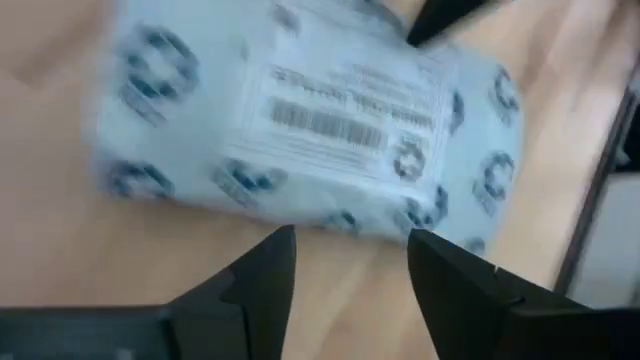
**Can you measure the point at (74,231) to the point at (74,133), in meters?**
~0.050 meters

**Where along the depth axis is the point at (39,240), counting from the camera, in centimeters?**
~15.1 centimeters

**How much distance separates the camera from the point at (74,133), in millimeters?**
~164 millimeters

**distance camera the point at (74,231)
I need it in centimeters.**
~15.8 centimeters

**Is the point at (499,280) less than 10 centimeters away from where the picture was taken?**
Yes

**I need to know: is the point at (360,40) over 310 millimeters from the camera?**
No

